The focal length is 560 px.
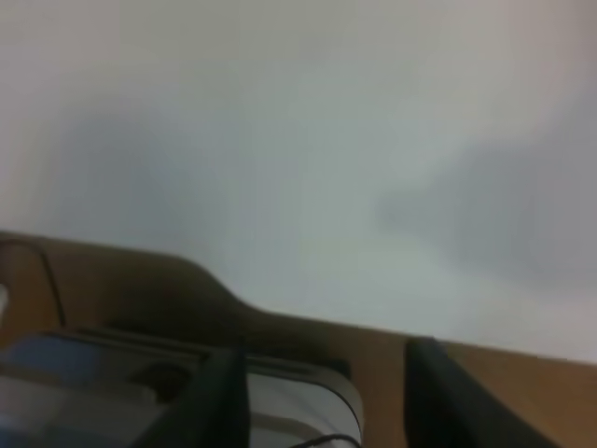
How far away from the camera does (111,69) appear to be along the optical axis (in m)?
0.304

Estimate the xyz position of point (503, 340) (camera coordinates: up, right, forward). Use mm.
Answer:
(-53, 97, 267)

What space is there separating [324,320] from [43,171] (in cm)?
17.1

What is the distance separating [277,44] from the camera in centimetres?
29.0

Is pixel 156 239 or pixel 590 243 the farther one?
pixel 156 239

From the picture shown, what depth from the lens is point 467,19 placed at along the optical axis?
10.84 inches

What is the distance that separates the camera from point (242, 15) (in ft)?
0.964

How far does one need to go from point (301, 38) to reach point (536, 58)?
0.374 ft

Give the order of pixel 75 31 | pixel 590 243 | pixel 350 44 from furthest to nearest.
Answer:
pixel 75 31
pixel 350 44
pixel 590 243

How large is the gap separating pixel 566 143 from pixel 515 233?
0.048m

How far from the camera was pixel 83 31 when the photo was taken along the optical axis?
1.008 ft

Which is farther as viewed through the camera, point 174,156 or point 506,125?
point 174,156

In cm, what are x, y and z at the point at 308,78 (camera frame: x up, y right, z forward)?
(7.6, 0.6, 28.7)

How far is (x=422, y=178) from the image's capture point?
10.82 inches

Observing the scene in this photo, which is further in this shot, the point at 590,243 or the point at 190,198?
the point at 190,198

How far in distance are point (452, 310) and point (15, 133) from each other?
0.817 ft

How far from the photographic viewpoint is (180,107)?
297 millimetres

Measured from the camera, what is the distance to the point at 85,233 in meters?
0.302

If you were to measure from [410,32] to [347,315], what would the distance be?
0.143 metres

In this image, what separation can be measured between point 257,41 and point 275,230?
98 millimetres

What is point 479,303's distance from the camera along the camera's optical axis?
0.268 meters

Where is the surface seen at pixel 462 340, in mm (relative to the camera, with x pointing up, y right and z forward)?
(-54, 79, 269)

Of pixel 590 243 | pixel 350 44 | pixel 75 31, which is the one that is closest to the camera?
pixel 590 243
